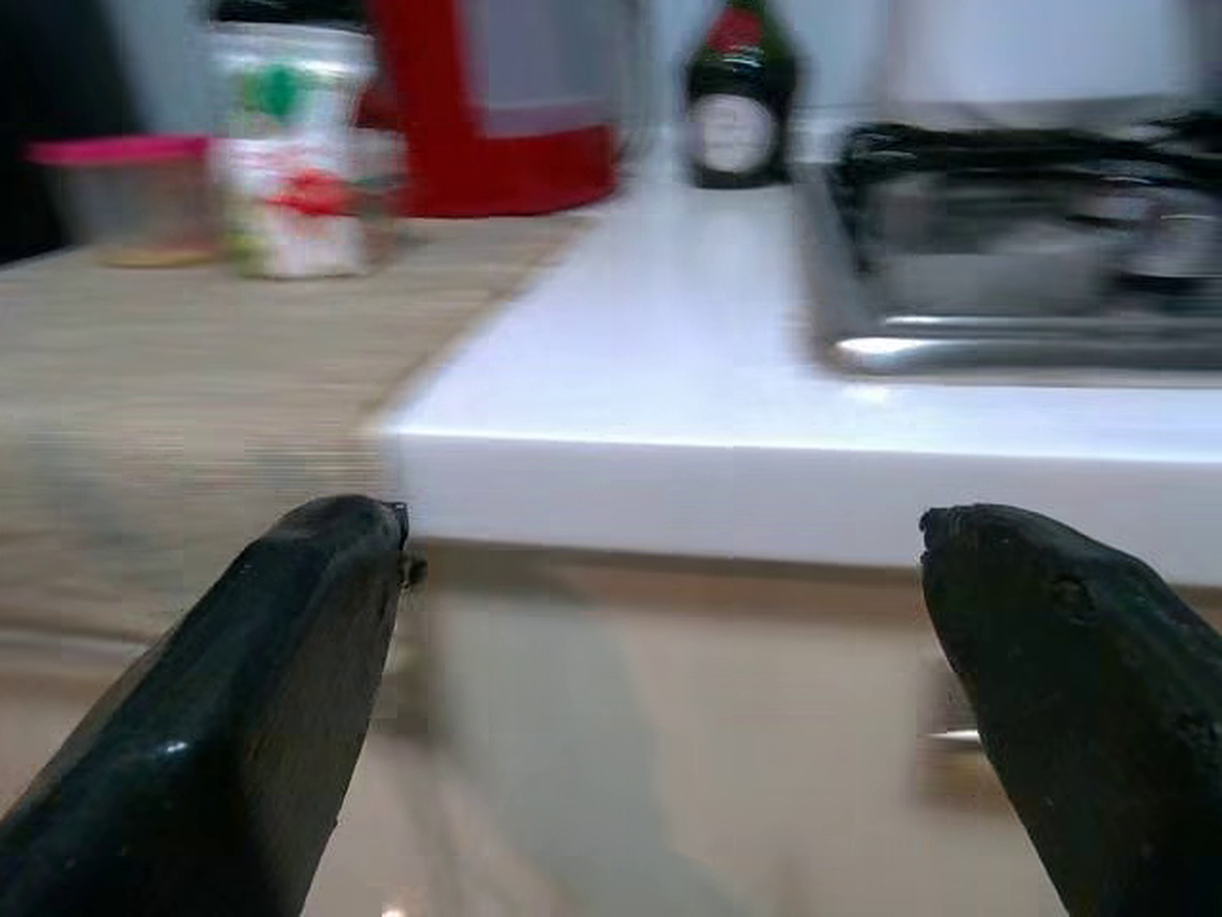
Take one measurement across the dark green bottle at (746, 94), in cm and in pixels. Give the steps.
Actual span ≈ 8.2 cm
Endpoints: (686, 94), (793, 94)
Span in pixels = 793 - 686 = 107 px
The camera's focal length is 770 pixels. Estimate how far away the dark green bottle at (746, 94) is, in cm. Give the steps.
Depth = focal length × actual span / span in pixels = 770 × 8.2 / 107 = 59.0 cm
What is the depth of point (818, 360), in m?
0.25
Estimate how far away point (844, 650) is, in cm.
23.7
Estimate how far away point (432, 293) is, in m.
0.35
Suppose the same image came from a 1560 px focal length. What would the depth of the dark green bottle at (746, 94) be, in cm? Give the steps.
Depth = focal length × actual span / span in pixels = 1560 × 8.2 / 107 = 119.6 cm
